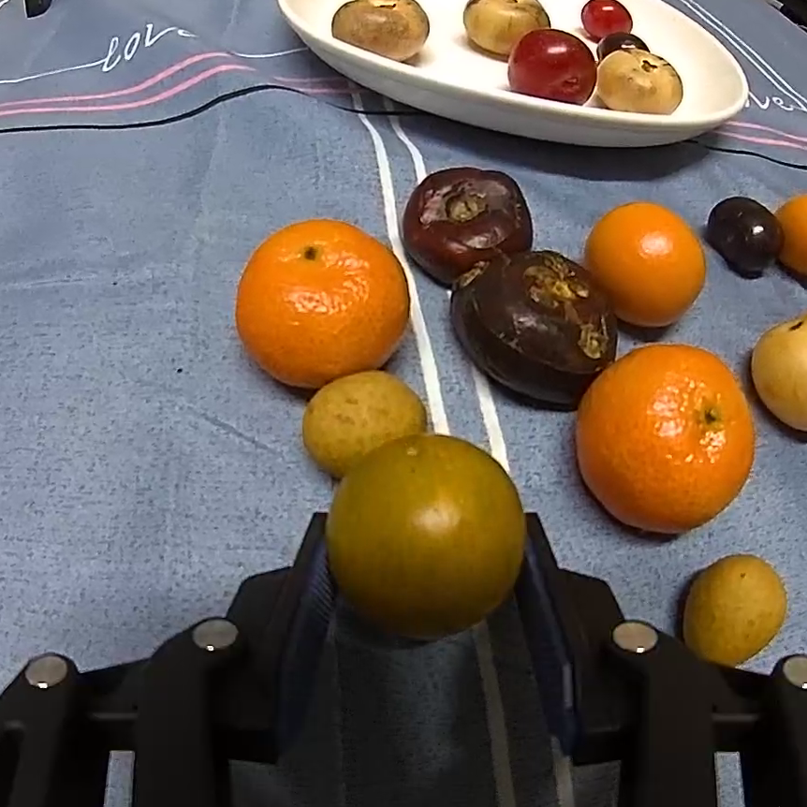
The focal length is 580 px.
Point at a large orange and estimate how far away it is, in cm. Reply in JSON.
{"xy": [320, 300], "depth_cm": 13.1}
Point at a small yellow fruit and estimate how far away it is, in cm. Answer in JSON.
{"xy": [737, 599], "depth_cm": 10.9}
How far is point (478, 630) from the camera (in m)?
0.121
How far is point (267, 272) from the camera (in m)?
0.132
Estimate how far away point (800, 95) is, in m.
0.316
